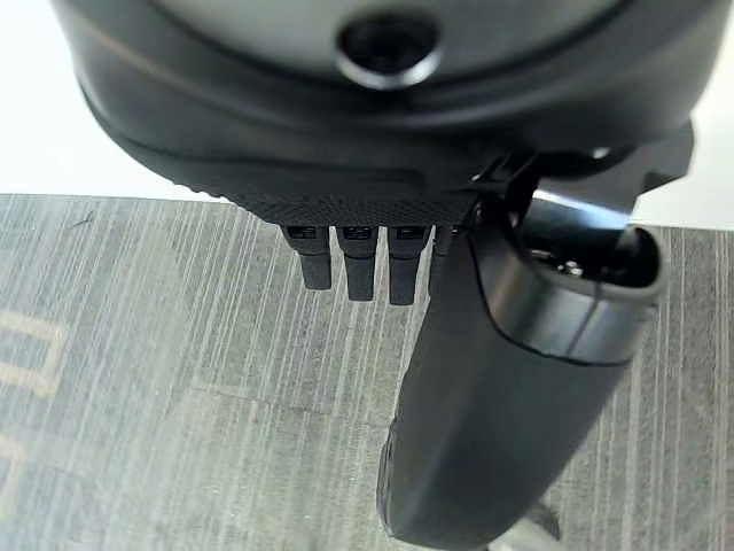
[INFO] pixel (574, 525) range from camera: 0.49 m.
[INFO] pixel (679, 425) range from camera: 0.48 m.
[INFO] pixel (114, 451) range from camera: 0.53 m.
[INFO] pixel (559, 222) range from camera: 0.06 m.
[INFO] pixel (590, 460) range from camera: 0.50 m.
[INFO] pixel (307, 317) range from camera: 0.53 m.
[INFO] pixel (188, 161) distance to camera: 0.06 m.
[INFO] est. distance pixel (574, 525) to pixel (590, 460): 0.09 m.
